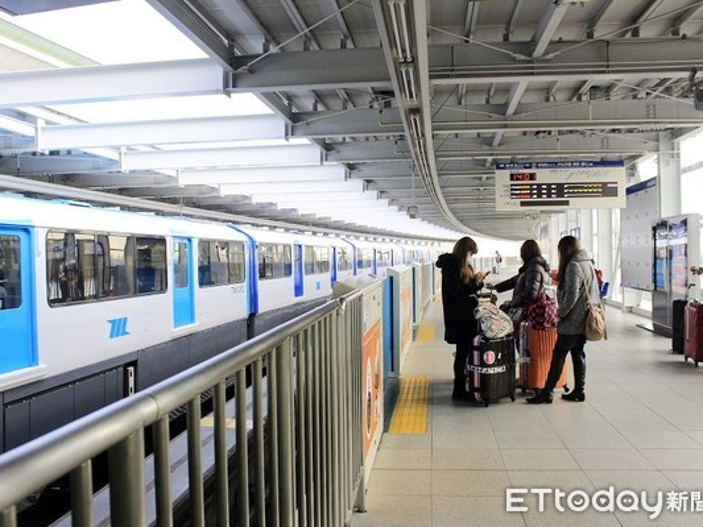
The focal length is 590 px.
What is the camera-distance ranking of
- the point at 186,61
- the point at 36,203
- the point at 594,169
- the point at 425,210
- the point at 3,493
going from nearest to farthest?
the point at 3,493
the point at 36,203
the point at 186,61
the point at 594,169
the point at 425,210

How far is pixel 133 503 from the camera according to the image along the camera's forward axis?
3.62ft

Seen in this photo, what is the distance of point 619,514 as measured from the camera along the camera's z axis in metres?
3.64

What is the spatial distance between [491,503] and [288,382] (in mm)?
2279

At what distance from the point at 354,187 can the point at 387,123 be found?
7.83 metres

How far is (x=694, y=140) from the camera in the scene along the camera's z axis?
12015 millimetres

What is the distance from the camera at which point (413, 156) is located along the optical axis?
9.92 meters

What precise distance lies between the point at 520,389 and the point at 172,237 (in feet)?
16.8

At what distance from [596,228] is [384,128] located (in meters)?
14.4

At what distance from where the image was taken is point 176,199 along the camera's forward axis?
1903 cm

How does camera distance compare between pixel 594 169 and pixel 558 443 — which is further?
pixel 594 169

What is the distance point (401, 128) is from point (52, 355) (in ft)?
18.8

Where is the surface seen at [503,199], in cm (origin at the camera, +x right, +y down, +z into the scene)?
(300, -127, 1176)

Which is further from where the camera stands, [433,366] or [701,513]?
[433,366]

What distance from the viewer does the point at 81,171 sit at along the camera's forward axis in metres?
12.2

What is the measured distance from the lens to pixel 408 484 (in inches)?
163

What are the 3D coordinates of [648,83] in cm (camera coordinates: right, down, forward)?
(446, -271, 893)

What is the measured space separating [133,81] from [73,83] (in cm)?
77

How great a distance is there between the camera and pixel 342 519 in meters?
3.06

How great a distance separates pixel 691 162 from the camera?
12.3 metres

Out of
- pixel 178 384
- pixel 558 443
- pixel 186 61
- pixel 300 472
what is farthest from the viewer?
pixel 186 61

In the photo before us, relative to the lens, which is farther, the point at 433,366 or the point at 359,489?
the point at 433,366

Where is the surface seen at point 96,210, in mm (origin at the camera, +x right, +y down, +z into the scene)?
(-2963, -622, 6911)
